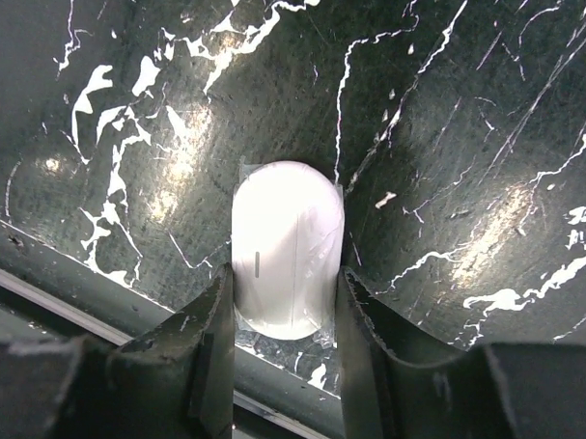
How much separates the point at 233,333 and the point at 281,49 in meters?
0.097

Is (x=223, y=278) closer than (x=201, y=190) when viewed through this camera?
Yes

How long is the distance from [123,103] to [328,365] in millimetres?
137

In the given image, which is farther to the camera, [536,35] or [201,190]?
[201,190]

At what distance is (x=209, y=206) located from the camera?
15.2 centimetres

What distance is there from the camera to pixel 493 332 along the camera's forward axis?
5.99 inches

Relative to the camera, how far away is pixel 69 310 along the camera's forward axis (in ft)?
0.625

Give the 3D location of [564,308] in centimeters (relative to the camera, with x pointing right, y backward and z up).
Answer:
(10.6, -14.5, -3.5)

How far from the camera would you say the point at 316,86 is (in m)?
0.133

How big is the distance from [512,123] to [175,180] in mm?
125

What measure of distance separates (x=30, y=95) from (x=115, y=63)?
0.039m

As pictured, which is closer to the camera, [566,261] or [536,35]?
[536,35]

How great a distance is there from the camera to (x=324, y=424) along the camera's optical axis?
0.191 metres

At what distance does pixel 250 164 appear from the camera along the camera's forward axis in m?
0.144

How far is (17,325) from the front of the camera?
7.16 inches

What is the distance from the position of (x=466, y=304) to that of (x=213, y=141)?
0.388ft

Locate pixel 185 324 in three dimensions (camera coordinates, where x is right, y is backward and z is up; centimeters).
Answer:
(-2.5, -8.9, -2.5)

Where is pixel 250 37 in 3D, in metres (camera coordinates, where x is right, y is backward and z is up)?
(-0.015, -0.131, 0.063)

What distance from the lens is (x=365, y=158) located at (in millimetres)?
138

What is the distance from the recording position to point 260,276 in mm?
128

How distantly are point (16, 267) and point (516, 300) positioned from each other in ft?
0.767
